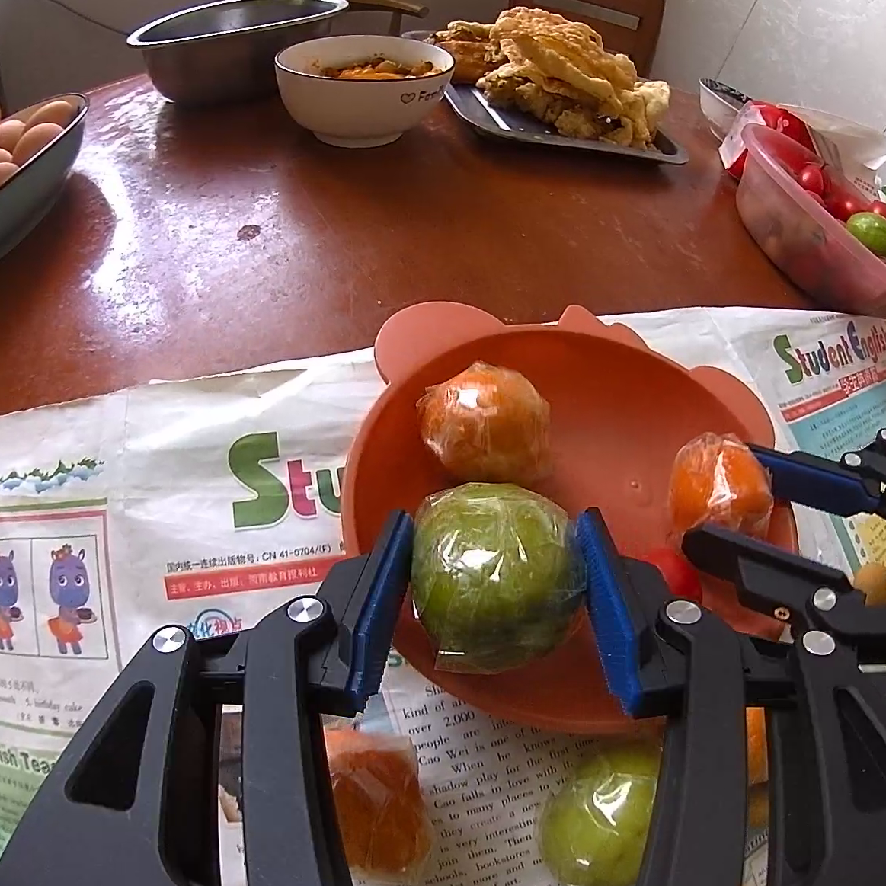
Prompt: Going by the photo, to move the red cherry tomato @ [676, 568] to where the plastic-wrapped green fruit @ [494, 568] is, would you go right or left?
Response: left

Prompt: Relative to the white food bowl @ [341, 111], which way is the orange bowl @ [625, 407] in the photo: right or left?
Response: right

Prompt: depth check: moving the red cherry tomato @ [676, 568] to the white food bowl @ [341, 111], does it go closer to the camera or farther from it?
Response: farther

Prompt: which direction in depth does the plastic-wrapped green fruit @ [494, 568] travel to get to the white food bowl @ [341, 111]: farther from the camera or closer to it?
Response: farther

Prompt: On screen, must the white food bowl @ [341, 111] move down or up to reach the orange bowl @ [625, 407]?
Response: down

